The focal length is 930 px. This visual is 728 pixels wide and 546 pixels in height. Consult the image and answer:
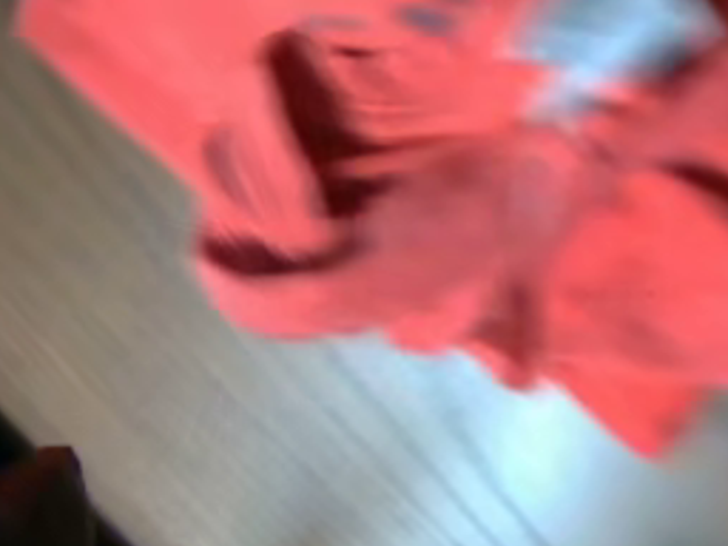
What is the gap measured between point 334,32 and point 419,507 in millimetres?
157

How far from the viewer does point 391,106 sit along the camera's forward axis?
21.1 cm

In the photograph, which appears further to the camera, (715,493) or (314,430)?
(314,430)

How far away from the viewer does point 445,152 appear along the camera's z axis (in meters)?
0.211

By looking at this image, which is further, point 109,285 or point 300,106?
point 109,285

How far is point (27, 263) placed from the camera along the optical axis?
35.7 centimetres

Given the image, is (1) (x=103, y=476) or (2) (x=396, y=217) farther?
(1) (x=103, y=476)

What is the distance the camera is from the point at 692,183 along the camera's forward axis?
0.595 feet

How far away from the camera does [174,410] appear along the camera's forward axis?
1.113ft

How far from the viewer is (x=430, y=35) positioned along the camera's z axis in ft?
0.640

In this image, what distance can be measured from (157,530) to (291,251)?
0.177 metres

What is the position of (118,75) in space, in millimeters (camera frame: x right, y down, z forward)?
(-76, -63, 298)

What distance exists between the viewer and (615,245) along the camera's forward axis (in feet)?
0.642

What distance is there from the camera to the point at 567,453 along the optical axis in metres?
0.267

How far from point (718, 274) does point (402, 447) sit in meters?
0.137

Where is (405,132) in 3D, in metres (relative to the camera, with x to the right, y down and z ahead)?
(0.010, -0.033, 0.213)

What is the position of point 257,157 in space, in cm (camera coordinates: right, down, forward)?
(-2.5, -2.8, 22.3)

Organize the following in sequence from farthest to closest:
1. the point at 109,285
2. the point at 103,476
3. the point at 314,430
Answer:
the point at 103,476 > the point at 109,285 > the point at 314,430

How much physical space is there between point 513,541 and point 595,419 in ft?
0.210

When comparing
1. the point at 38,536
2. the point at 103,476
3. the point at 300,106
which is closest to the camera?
the point at 38,536

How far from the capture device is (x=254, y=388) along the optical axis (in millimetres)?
319

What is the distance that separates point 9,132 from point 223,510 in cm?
15.4
